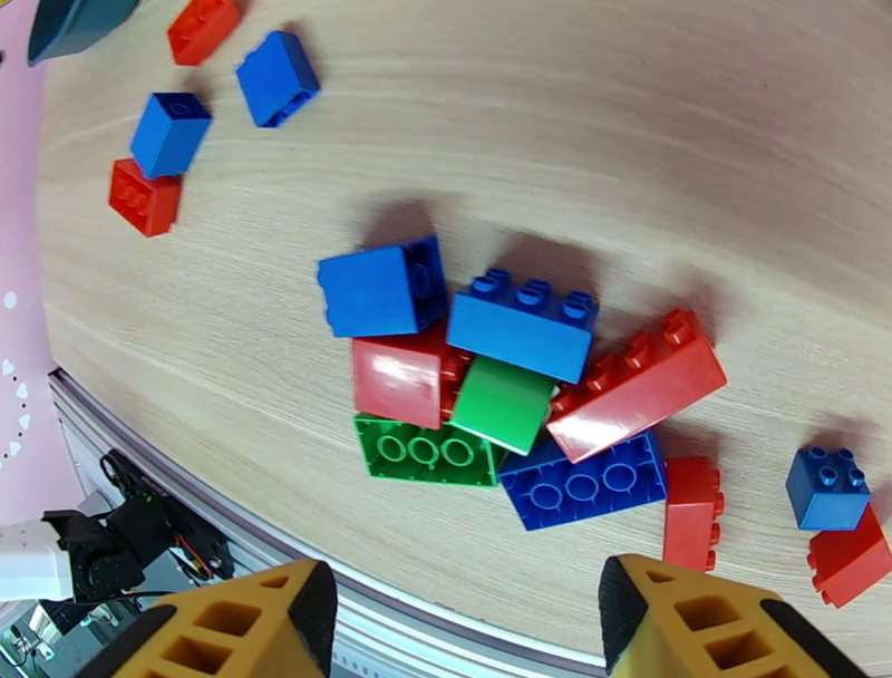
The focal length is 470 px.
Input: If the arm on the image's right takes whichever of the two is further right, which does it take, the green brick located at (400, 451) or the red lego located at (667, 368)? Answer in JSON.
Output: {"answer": "the red lego"}
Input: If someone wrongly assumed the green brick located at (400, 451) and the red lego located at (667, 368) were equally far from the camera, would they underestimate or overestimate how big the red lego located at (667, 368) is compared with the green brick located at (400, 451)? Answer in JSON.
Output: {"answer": "overestimate"}
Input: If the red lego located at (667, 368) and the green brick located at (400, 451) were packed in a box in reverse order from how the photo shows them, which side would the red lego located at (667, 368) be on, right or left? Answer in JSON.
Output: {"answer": "left"}
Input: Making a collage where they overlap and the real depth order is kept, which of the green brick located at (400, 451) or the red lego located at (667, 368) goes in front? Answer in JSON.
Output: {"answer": "the red lego"}
